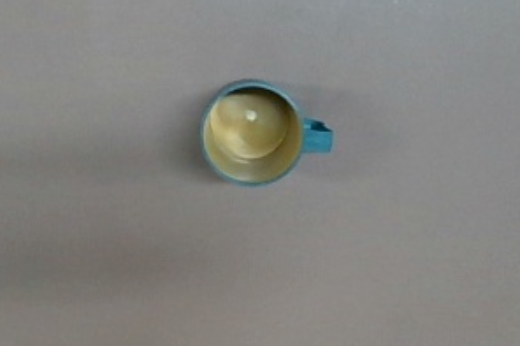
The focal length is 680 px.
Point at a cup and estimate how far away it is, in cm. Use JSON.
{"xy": [257, 134], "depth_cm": 61.5}
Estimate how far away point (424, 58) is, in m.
0.600
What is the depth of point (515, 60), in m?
0.598
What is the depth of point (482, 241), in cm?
63.7
